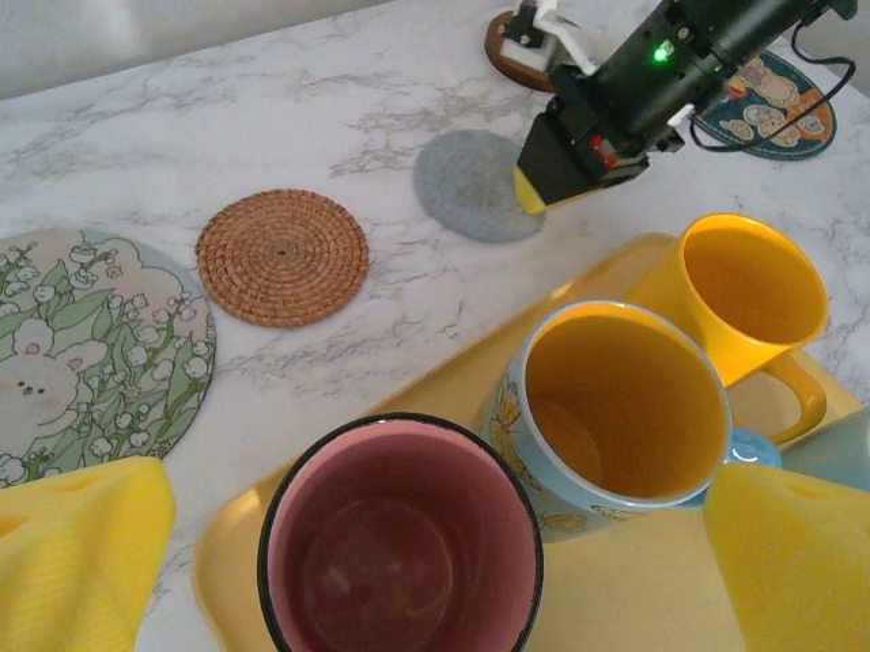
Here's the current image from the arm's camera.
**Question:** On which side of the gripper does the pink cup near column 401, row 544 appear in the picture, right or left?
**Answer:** Left

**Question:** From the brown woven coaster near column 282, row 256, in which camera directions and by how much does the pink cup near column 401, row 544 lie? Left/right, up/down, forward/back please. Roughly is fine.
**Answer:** 8 centimetres to the right, 15 centimetres down and 8 centimetres back

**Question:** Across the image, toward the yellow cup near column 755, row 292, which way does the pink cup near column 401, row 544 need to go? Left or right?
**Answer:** Right

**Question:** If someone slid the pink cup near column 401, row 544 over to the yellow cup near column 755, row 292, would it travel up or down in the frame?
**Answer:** Up

